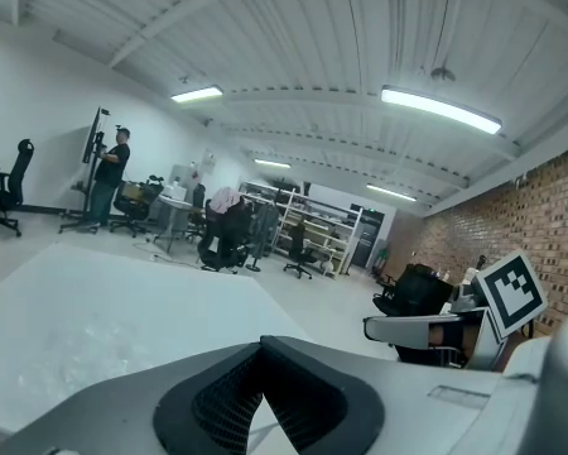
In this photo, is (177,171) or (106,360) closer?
(106,360)

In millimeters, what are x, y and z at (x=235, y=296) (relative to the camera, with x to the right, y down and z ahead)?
(-160, 234, 602)

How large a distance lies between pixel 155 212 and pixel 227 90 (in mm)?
2847

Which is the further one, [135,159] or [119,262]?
[135,159]

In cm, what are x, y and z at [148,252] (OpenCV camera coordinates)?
(-183.0, 32.4, 216.6)

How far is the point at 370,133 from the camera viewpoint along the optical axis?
2.852 meters

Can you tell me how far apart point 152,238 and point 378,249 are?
199.37 inches

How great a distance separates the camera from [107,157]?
6.283 feet

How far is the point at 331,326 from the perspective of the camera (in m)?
2.095

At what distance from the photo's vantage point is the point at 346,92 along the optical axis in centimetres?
216.1

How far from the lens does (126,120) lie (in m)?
2.401

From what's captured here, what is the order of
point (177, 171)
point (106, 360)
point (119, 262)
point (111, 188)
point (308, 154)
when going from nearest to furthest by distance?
1. point (106, 360)
2. point (119, 262)
3. point (111, 188)
4. point (177, 171)
5. point (308, 154)

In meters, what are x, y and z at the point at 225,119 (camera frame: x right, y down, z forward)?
(-1.259, -2.484, 3.885)

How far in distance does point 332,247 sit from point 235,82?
3.885m

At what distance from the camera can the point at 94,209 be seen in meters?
1.979

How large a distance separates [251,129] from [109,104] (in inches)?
116.07

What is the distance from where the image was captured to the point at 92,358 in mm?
167

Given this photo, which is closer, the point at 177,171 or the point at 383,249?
the point at 177,171

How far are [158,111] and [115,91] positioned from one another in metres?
0.899

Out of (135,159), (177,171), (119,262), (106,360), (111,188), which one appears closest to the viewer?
(106,360)

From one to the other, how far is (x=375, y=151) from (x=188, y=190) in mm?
3662

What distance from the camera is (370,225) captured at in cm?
485.1

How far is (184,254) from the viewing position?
2.626m
